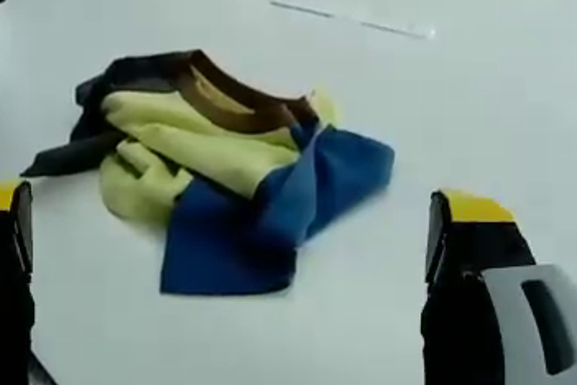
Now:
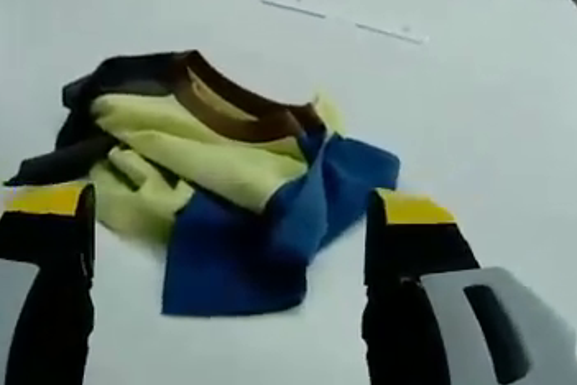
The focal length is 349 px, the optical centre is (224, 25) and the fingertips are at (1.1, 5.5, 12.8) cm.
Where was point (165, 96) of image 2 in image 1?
[170, 92]
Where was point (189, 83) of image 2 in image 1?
[193, 80]
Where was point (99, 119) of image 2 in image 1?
[109, 115]
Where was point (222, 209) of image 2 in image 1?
[220, 196]
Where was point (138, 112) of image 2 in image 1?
[145, 108]
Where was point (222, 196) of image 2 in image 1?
[220, 183]
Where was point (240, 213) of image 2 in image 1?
[235, 199]
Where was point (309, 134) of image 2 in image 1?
[303, 125]
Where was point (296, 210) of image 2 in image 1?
[284, 196]
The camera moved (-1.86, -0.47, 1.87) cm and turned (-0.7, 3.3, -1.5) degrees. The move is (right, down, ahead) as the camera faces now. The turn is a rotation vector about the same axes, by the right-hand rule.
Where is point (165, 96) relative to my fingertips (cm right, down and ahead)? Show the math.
Same point in image 1: (170, 92)
Lens distortion: small
With the camera's turn undone = (170, 92) rotated by (0.7, -3.3, 1.5) degrees = (148, 87)
Parallax in x = 148 - 165 = -17 px
Pixels from centre = 148 - 224 = -76 px
Depth = (focal length · move right - pixels from centre · move ahead) / parallax = (349 · (-1.86) - (-76) · 1.87) / (-17) = (-649.14 - (-142.12)) / (-17) = -507.02 / (-17) = 29.8 cm
Right of the camera ≈ -5.2 cm
Down from the camera ≈ 6.2 cm
From the fingertips = (right, down, depth) - fingertips = (-5.2, 6.2, 29.8) - (1.1, 5.5, 12.8) = (-6.3, 0.7, 17.0) cm
If I closed now, would that point be between the fingertips? no
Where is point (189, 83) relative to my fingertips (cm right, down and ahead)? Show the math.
Same point in image 1: (193, 80)
Lens distortion: small
With the camera's turn undone = (193, 80) rotated by (0.7, -3.3, 1.5) degrees = (171, 75)
Parallax in x = 171 - 189 = -18 px
Pixels from centre = 171 - 224 = -53 px
Depth = (focal length · move right - pixels from centre · move ahead) / parallax = (349 · (-1.86) - (-53) · 1.87) / (-18) = (-649.14 - (-99.11)) / (-18) = -550.03 / (-18) = 30.6 cm
Right of the camera = (x - centre x) · depth / focal length = (189 - 224) · 30.6 / 349 = -3.1 cm
Down from the camera = (y - centre y) · depth / focal length = (83 - 25) · 30.6 / 349 = 5.1 cm
From the fingertips = (right, down, depth) - fingertips = (-3.1, 5.1, 30.6) - (1.1, 5.5, 12.8) = (-4.2, -0.4, 17.8) cm
If I closed now, would that point be between the fingertips? no
